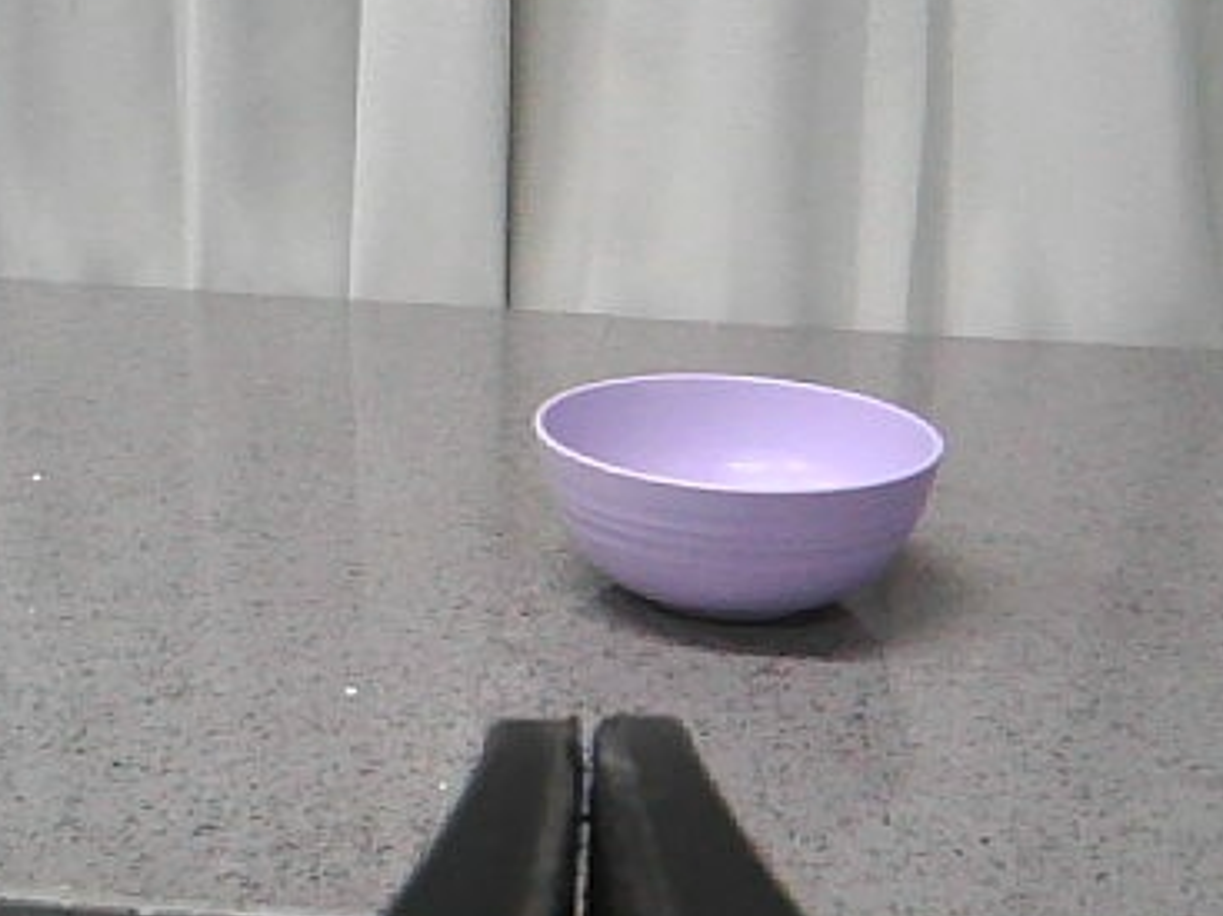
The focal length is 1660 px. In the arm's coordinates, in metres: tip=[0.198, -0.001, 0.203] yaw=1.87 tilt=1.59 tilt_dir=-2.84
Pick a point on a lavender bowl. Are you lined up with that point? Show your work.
Lavender bowl: pixel (721, 494)
Spot straight below the gripper: below the picture
Offset right in the picture ≈ 0.043 m
Offset up in the picture ≈ 0.344 m
Picture right, in the arm's axes = (cos(yaw), sin(yaw)) = (cos(1.87), sin(1.87)) = (-0.295, 0.956)
Picture up, in the arm's axes = (-sin(yaw), cos(yaw)) = (-0.956, -0.295)
Move = offset right × picture right + offset up × picture up = 0.043 × (-0.295, 0.956) + 0.344 × (-0.956, -0.295) = (-0.342, -0.060) m
Goal = tip + move = (0.198, -0.001) + (-0.342, -0.060) = (-0.144, -0.061) m
Length of the move = √((-0.342)² + (-0.060)²) = 0.347 m
Lined up (within 0.02 m)? 0.347 ≥ 0.02, so no
